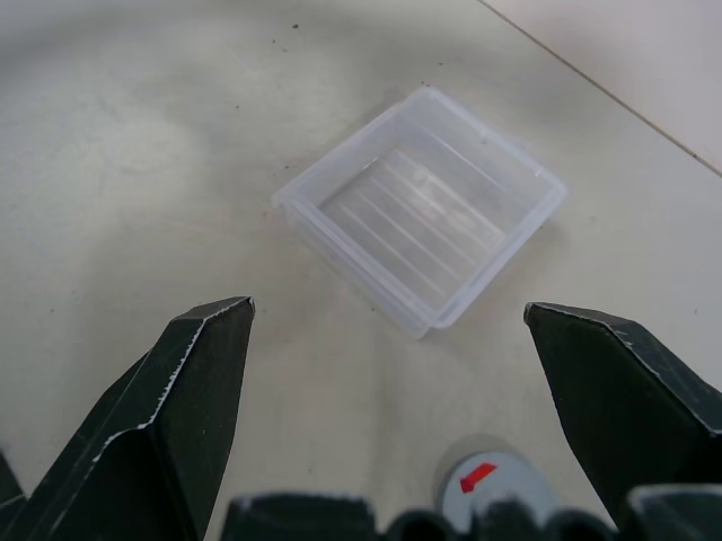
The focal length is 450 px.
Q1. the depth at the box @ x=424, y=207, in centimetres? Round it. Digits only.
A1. 25

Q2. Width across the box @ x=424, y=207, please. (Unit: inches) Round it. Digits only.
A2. 4

